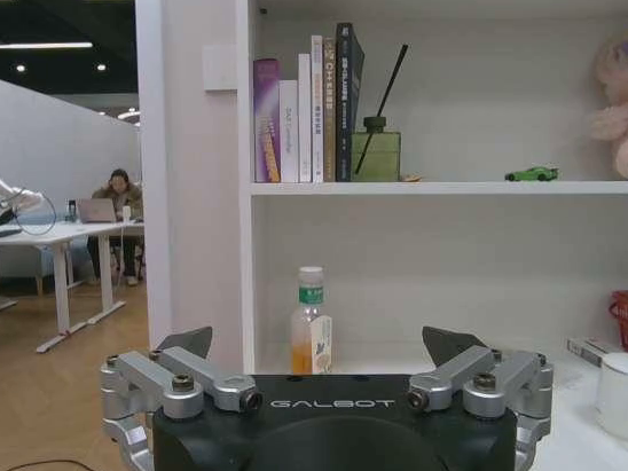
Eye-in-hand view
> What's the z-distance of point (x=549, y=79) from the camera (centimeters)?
That's 91.7cm.
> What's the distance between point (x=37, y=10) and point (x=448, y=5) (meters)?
I get 6.498m.
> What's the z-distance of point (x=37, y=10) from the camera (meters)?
About 5.513m from the camera.
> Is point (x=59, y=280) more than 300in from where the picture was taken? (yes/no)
No
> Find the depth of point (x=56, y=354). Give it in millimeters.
2804mm, roughly.
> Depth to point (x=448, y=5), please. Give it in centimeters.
Approximately 82.2cm.
